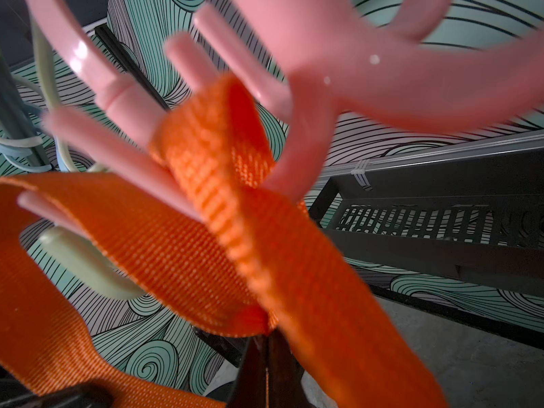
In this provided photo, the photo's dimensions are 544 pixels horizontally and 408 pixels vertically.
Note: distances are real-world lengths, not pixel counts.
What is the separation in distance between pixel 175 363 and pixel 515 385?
838mm

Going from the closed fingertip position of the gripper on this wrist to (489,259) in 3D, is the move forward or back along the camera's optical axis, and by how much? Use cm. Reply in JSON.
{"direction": "forward", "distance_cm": 12.3}

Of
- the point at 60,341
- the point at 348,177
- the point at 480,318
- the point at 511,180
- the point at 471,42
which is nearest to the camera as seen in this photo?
the point at 60,341

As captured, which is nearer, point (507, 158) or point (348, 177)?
point (507, 158)

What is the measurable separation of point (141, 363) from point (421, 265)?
80.7 cm

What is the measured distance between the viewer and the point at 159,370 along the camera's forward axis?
0.723 m

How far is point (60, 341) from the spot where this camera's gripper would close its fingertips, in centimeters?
9.1

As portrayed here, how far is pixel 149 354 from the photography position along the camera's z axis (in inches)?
27.68

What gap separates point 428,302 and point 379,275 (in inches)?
4.62

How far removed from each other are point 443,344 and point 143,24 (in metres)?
0.946

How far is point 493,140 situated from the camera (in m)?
0.286

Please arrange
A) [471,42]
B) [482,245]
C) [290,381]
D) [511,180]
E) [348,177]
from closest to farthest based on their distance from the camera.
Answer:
[290,381]
[482,245]
[471,42]
[511,180]
[348,177]

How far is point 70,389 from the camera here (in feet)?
0.303

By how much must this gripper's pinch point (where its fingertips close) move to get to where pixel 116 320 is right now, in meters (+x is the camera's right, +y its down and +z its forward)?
(-0.448, 0.264, 0.550)

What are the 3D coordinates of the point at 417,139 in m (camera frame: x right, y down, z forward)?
(0.217, -0.091, 0.350)

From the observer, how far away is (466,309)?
1.706 feet

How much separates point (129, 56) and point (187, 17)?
329 mm

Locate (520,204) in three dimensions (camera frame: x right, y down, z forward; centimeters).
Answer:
(29.3, 0.0, 28.1)

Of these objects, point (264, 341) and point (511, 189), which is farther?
point (511, 189)

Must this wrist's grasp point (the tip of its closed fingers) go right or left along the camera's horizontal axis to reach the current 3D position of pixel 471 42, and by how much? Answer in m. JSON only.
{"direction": "right", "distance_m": 0.215}

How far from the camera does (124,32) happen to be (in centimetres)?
59.1

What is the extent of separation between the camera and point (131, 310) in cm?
67.2

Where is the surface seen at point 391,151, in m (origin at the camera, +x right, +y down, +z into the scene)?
(0.195, -0.081, 0.383)

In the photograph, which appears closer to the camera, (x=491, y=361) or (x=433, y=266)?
(x=433, y=266)

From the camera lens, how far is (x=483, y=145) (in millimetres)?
289

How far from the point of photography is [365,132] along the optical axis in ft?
1.281

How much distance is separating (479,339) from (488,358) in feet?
0.111
